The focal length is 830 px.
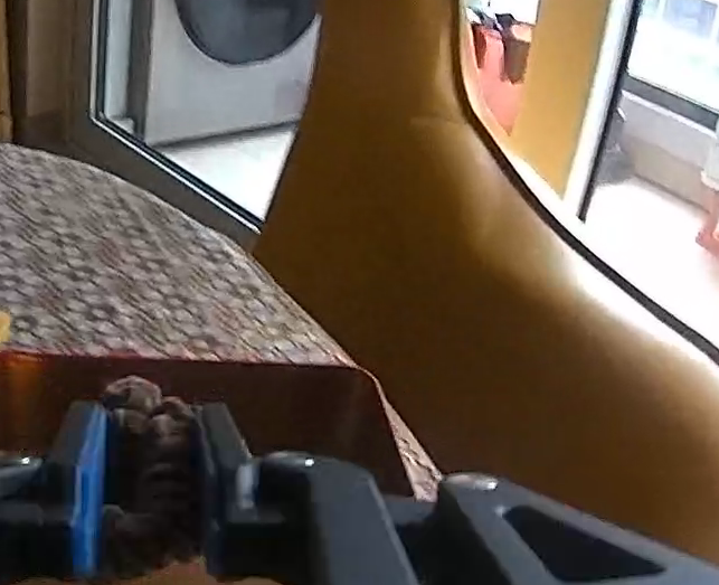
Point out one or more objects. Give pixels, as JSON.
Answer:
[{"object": "dark brown braided hair tie", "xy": [150, 450]}, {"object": "box", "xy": [172, 371]}]

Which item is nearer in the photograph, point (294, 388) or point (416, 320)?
point (294, 388)

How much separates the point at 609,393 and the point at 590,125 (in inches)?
15.46

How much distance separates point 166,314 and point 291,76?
1.751 metres

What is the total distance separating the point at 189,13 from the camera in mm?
1815

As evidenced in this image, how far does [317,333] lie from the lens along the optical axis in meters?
0.504

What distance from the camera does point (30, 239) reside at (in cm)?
53.3

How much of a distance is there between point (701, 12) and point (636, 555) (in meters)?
2.475

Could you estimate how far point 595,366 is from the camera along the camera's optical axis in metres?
0.653

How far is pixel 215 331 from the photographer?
0.486m

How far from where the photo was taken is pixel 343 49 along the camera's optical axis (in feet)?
2.635

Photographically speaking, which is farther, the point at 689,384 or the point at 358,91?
the point at 358,91

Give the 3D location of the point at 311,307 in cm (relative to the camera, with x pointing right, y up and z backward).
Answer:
(-5.0, -1.5, -86.7)

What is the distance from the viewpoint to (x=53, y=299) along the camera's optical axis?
480mm

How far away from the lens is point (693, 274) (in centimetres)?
193.6

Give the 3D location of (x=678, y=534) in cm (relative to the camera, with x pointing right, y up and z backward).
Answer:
(25.4, -18.5, -59.4)

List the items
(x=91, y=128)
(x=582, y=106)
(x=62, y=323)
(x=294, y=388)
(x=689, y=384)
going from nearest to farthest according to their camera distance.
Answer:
(x=294, y=388), (x=62, y=323), (x=689, y=384), (x=582, y=106), (x=91, y=128)

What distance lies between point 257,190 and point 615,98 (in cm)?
109.6
